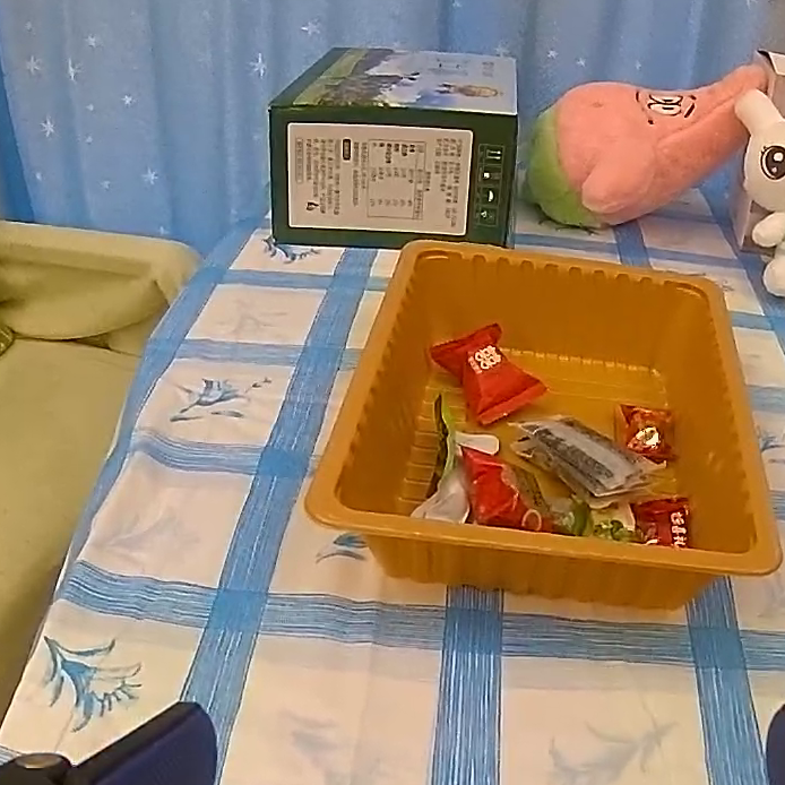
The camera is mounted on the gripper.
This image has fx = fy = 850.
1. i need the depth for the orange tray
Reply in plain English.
It's roughly 397 mm from the lens.
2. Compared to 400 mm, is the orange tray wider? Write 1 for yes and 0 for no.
0
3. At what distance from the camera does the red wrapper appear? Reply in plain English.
518 mm from the camera.
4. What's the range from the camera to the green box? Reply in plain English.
639 mm from the camera.
